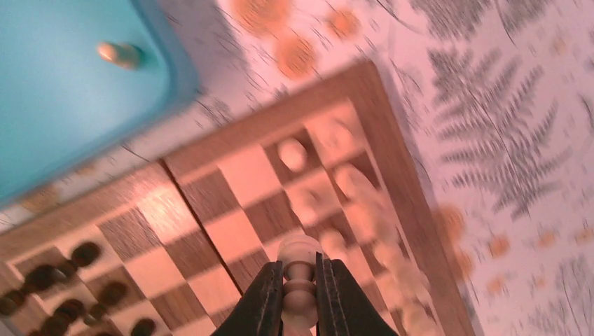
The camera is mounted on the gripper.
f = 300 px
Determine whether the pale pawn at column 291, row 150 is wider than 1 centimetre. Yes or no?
Yes
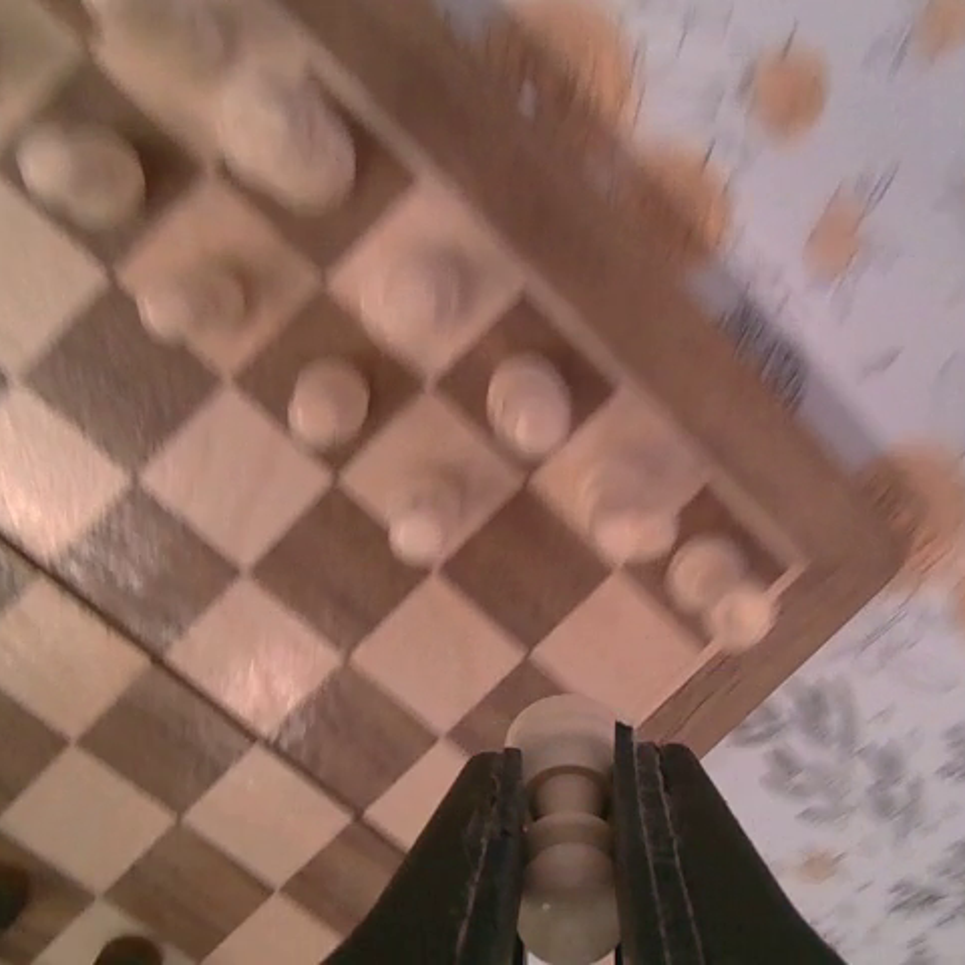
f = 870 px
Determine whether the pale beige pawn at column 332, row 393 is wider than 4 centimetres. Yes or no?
No
